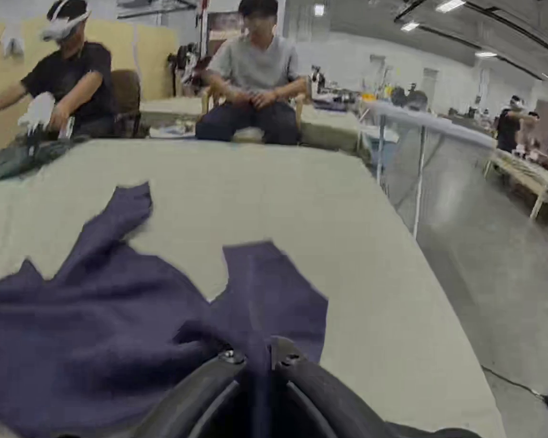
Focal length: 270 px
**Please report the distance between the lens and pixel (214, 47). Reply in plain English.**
The camera is 326.5 centimeters from pixel (214, 47).

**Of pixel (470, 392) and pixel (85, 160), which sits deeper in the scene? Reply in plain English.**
I think pixel (85, 160).

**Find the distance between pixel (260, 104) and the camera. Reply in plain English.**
Around 126.5 centimeters.

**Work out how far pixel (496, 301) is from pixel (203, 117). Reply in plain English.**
Around 180.4 centimeters.

